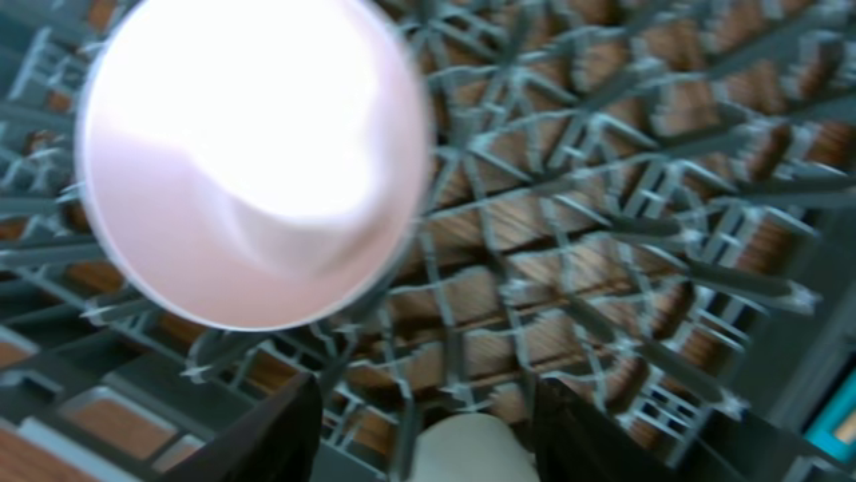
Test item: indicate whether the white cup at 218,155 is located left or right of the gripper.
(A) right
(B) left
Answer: B
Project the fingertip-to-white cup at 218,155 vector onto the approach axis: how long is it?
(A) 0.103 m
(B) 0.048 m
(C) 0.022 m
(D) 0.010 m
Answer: A
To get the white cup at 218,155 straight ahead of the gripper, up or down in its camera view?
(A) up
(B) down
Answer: A
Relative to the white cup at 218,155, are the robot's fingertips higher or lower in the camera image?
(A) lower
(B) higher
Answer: A
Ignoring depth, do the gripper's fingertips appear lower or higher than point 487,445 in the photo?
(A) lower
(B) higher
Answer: B
